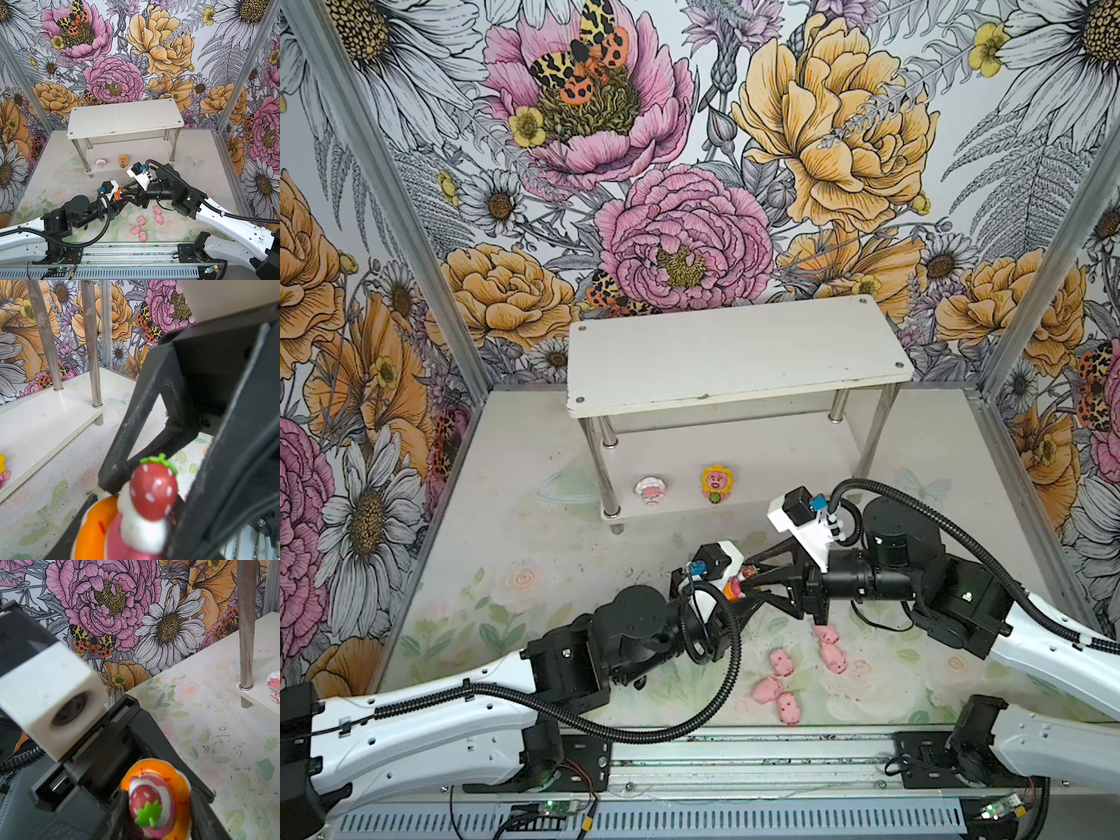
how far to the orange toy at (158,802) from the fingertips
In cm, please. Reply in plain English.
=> roughly 1.9 centimetres
